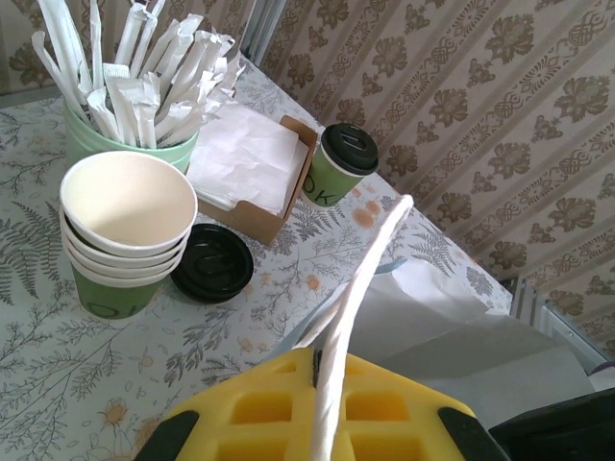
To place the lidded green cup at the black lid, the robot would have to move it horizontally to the left in the image.
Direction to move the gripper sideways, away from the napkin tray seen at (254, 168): right.
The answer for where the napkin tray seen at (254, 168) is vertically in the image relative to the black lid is up.
